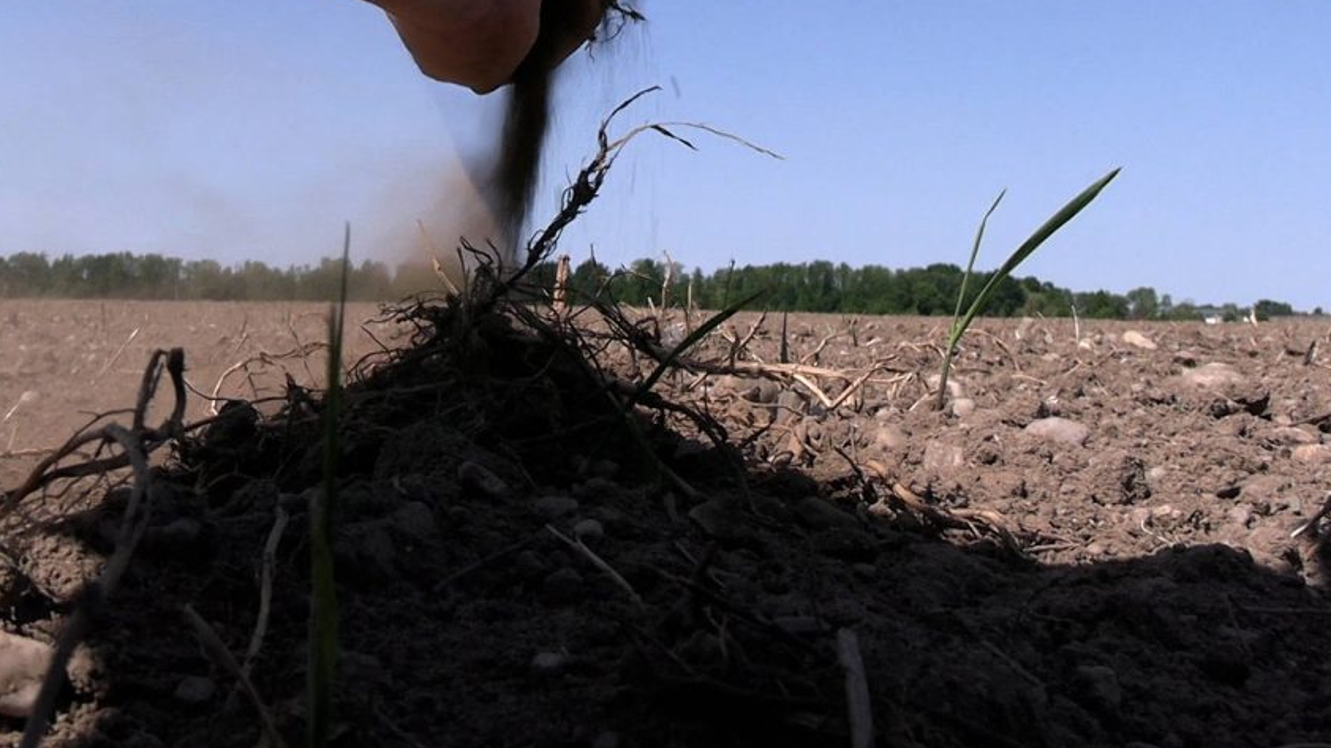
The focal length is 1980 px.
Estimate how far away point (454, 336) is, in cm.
81.1
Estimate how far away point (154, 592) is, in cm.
60.7
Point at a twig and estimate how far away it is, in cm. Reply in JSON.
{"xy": [87, 603], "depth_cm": 50.6}
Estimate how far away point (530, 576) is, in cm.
63.5
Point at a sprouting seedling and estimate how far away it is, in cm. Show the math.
Location: (1006, 271)
Edges: (935, 404), (1112, 168)
Span in pixels = √((1112 - 935)² + (404 - 168)²) = 295 px
True span ≈ 13.5 cm
Distance = focal length · true span / span in pixels = 1980 · 13.5 / 295 = 90.6 cm
